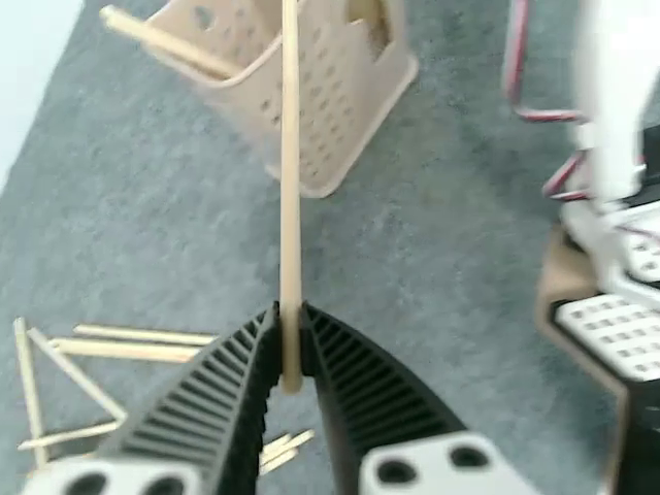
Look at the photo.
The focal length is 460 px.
Query: From the camera, how far is the surface at (545, 208)? Report lengths in cm. Use a full sentence.
Result: The camera is separated from the surface at (545, 208) by 32.1 centimeters.
Query: what is distance of the wooden chopstick located at (290, 186) to the camera
Report lengths in cm. Use a full sentence.
Result: Relative to the camera, the wooden chopstick located at (290, 186) sits at a depth of 14.9 centimeters.
Query: Determine whether the surface at (154, 438) is positioned farther from the camera than the surface at (47, 324). Return a boolean.
Result: false
Query: depth from camera for the surface at (391, 184)
Report lengths in cm. Use a full sentence.
Result: The image puts the surface at (391, 184) at a depth of 36.0 centimeters.
Query: Estimate the real-world distance between the surface at (401, 100) and the wooden chopstick located at (290, 186). Report lengths in cm. Use a full sentence.
Result: Measured in 3D, the distance from the surface at (401, 100) to the wooden chopstick located at (290, 186) is 26.1 centimeters.
Query: Let me check the distance from the surface at (545, 208) to the surface at (556, 463). Report lengths in cm. Reply in plain English.
Result: Straight-line distance, the surface at (545, 208) to the surface at (556, 463): 16.2 centimeters.
Query: If you measured from the camera, would the surface at (342, 191) or the surface at (556, 463) be closer? Use a full sentence.
Result: Comparing the surface at (342, 191) with the surface at (556, 463), the nearer to the camera is the surface at (556, 463).
